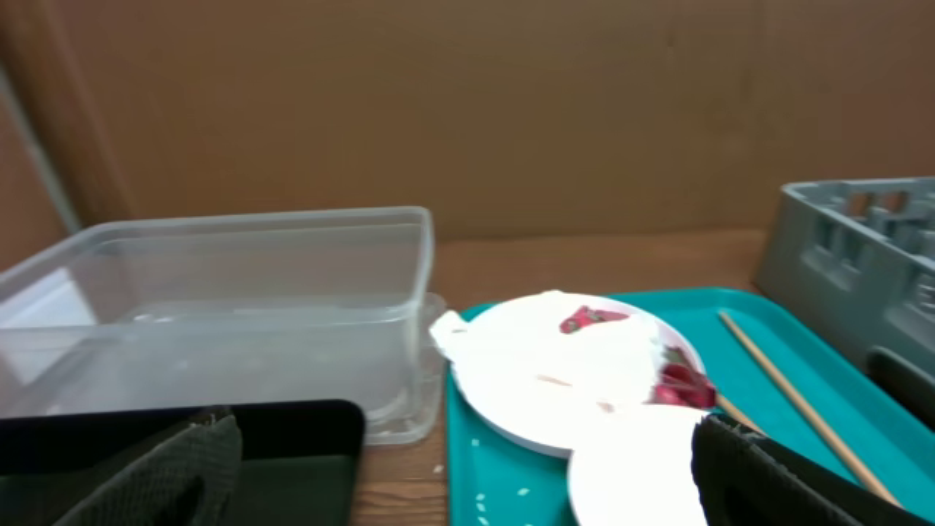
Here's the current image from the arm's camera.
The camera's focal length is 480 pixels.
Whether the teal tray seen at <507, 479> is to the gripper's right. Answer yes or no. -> yes
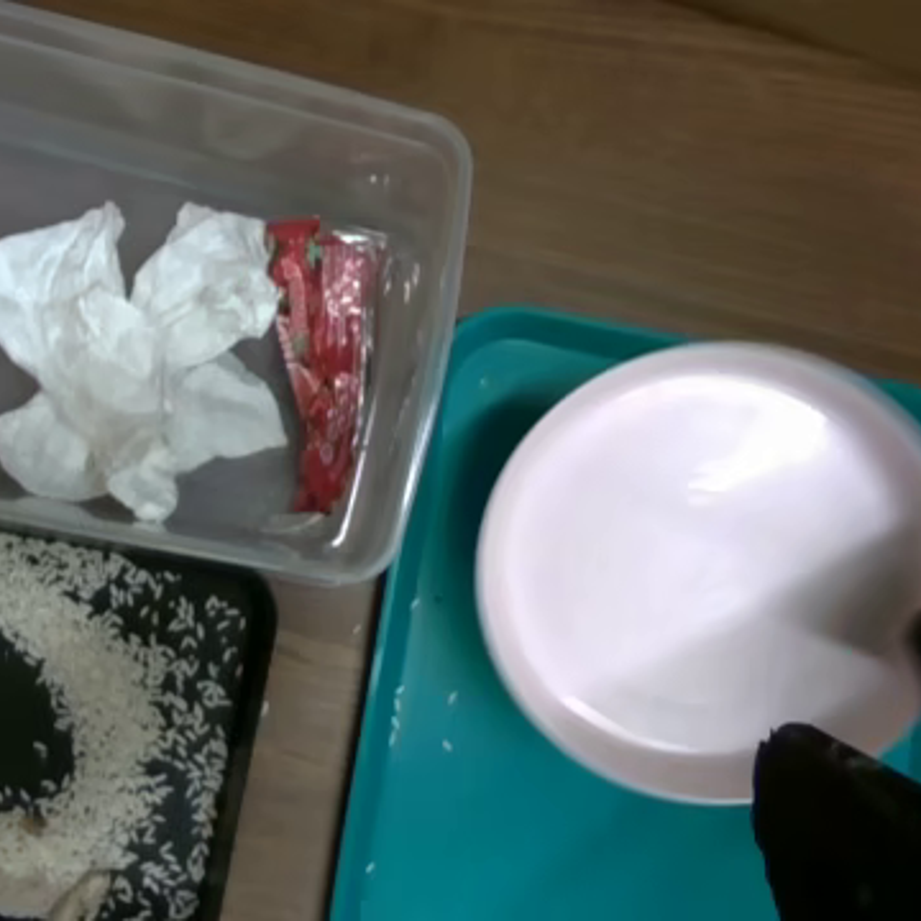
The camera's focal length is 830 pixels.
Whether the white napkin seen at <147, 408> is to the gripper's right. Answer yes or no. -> no
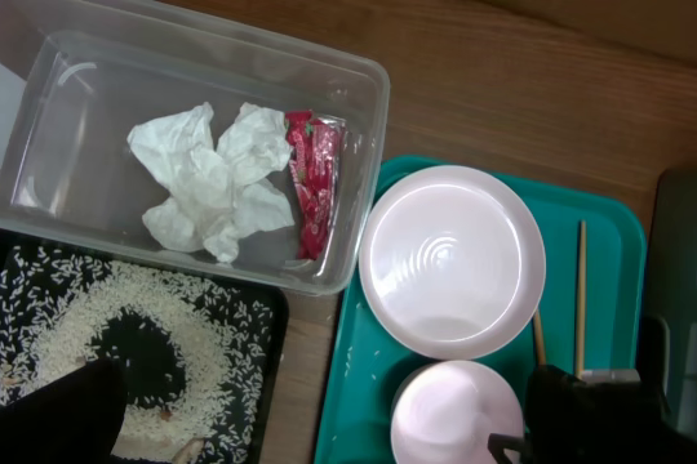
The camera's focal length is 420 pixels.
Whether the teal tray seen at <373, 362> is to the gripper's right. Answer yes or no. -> yes
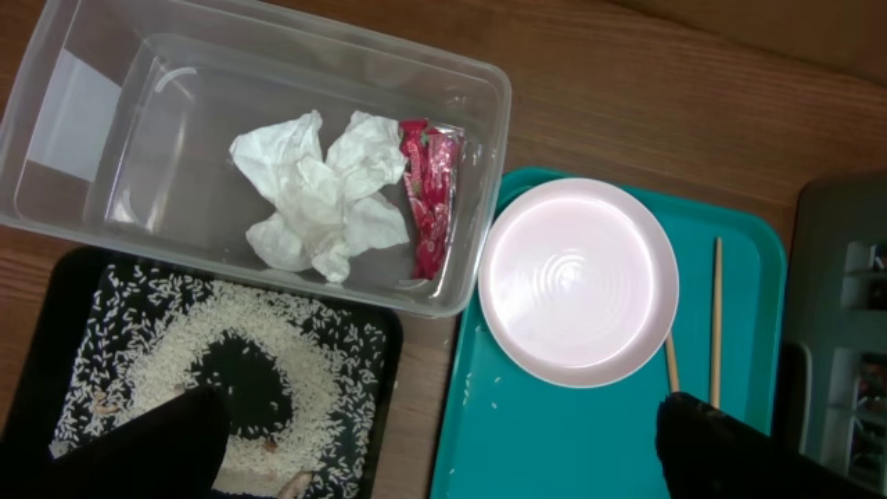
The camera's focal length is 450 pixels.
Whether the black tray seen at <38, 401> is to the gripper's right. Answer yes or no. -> no
